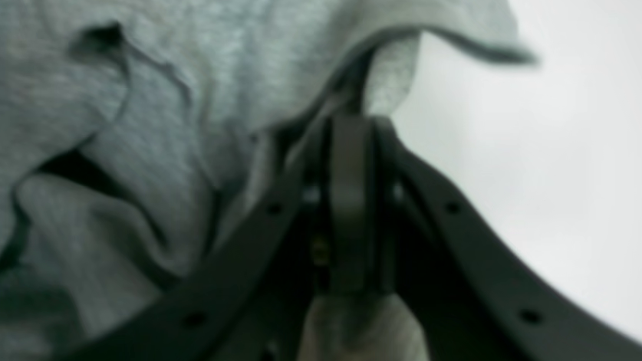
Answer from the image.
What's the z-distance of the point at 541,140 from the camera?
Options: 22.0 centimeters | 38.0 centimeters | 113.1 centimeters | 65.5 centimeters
22.0 centimeters

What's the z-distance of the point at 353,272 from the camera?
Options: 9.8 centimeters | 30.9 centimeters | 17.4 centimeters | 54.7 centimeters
9.8 centimeters

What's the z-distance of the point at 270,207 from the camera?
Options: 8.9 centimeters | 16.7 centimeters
8.9 centimeters

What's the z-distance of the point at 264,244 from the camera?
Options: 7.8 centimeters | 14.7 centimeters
7.8 centimeters

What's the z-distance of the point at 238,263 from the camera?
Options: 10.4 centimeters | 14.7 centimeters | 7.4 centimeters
7.4 centimeters

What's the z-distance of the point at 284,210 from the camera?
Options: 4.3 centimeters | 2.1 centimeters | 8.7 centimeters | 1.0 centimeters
8.7 centimeters

